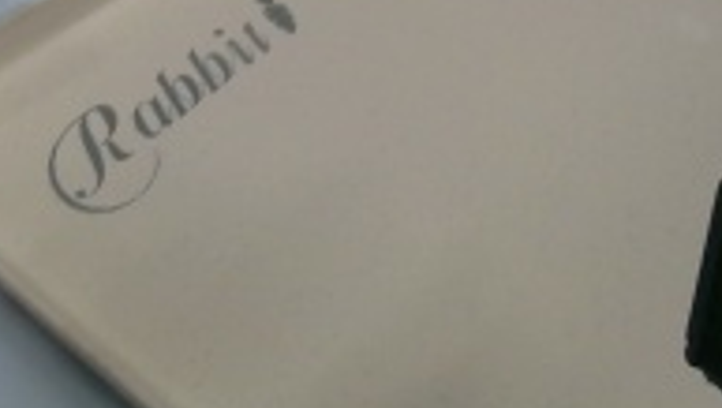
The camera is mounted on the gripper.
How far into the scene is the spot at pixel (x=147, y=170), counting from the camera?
It's roughly 0.21 meters from the lens.

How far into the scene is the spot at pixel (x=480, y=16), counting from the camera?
It's roughly 0.28 meters from the lens.

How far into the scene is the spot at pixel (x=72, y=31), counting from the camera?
It's roughly 0.24 meters from the lens.

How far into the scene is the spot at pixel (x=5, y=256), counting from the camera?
It's roughly 0.19 meters from the lens.

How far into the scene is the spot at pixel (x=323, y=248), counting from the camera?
It's roughly 0.21 meters from the lens.

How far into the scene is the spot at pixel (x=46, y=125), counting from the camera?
It's roughly 0.22 meters from the lens.

